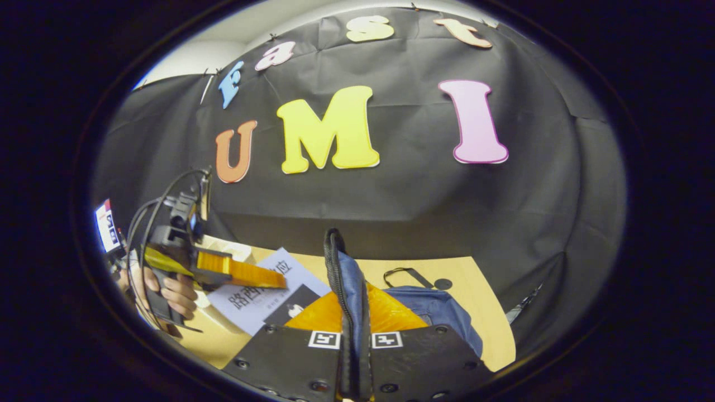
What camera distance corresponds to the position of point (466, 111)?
0.360 metres

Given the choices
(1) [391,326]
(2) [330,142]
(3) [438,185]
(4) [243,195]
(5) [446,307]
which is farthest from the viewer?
(4) [243,195]

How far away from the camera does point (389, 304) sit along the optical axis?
10.5cm

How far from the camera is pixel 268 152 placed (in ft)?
1.910

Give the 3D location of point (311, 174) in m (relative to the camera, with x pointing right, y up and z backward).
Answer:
(-0.153, 0.116, -0.558)

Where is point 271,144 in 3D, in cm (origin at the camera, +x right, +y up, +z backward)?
(-32.6, 25.8, -57.3)

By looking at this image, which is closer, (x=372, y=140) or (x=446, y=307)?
(x=446, y=307)

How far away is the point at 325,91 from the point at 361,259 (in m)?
0.673

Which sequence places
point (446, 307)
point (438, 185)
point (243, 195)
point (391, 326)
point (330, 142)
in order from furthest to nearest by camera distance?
point (243, 195), point (330, 142), point (438, 185), point (446, 307), point (391, 326)

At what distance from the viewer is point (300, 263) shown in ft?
1.937

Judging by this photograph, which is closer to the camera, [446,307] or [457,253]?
[446,307]

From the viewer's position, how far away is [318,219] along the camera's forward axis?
57.9 centimetres

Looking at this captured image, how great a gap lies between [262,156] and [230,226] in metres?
0.445

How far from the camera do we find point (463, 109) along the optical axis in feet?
1.185

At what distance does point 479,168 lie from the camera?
399 millimetres

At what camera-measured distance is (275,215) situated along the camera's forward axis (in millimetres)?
624

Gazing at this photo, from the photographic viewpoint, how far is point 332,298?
113 mm

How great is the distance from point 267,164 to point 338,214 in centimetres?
35.2

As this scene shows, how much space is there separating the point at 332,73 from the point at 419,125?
1.230 ft

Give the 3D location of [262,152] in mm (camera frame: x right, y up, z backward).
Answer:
(-372, 233, -589)

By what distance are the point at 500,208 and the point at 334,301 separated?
0.545 m

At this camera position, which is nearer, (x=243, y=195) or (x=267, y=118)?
(x=267, y=118)

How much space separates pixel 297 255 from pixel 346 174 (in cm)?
39.8
